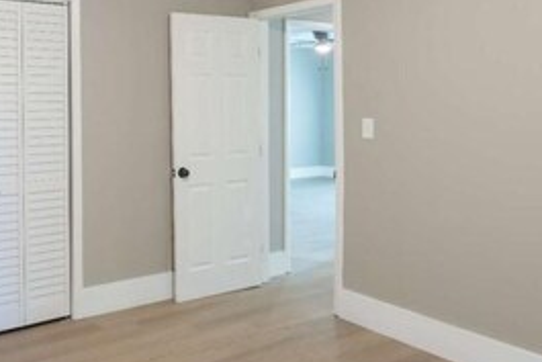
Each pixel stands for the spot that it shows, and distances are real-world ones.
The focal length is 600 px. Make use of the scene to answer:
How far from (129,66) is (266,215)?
1.63 metres

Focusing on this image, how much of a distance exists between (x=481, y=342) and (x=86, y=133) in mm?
2585

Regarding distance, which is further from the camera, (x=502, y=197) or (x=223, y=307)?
(x=223, y=307)

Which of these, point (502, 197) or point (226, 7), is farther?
point (226, 7)

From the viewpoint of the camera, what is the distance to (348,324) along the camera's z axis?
414 cm

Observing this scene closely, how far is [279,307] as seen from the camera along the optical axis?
172 inches

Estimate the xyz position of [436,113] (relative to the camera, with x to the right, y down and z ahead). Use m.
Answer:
(0.92, -0.40, 3.61)

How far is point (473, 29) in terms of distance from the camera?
3.38 meters

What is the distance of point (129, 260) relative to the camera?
4169 millimetres

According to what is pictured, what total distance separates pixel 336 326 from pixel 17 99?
8.12ft

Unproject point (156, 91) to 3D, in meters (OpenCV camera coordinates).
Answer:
(-0.82, -0.64, 4.16)

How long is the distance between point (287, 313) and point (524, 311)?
1.49m

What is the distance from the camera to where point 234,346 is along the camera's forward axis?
12.0ft

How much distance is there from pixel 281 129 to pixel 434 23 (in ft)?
5.76

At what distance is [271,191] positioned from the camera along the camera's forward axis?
5026 millimetres

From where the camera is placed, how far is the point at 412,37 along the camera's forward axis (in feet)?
12.0

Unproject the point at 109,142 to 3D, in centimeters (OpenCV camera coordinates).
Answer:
(-110, -26, 396)

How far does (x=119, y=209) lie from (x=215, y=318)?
0.96 meters

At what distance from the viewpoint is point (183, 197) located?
14.1 feet

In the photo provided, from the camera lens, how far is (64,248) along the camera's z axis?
3841mm
